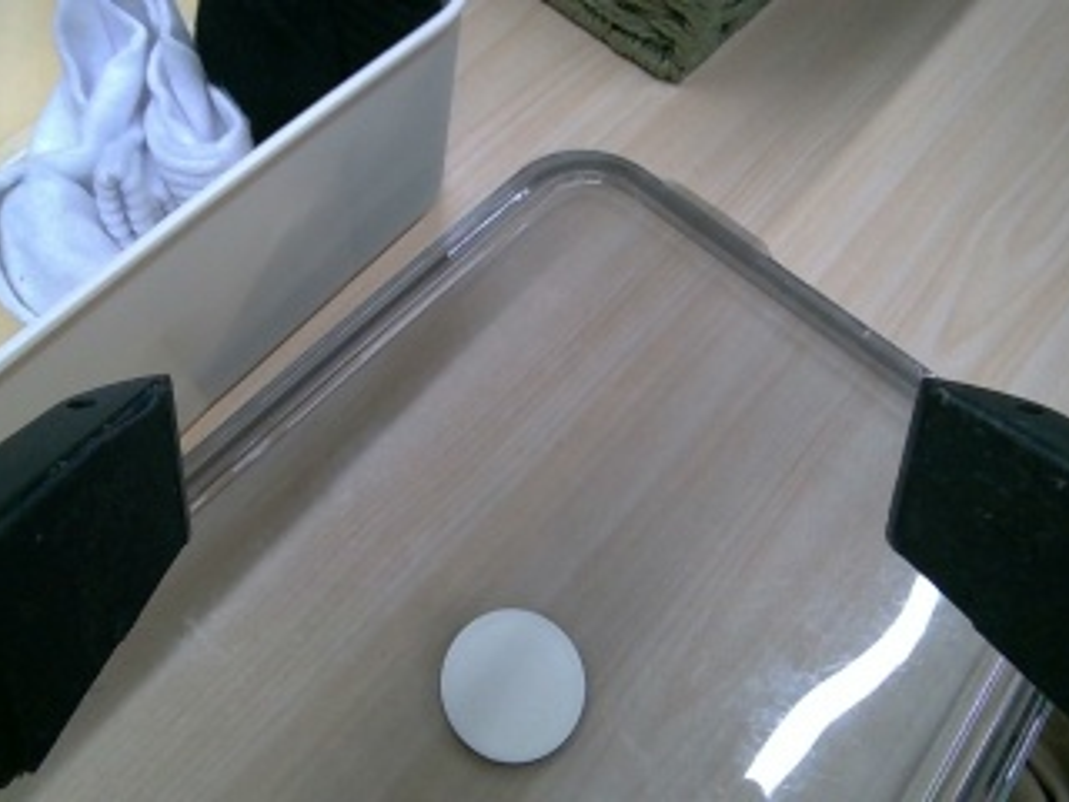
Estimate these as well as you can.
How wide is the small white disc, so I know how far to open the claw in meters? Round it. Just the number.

0.03

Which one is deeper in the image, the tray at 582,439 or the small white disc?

tray

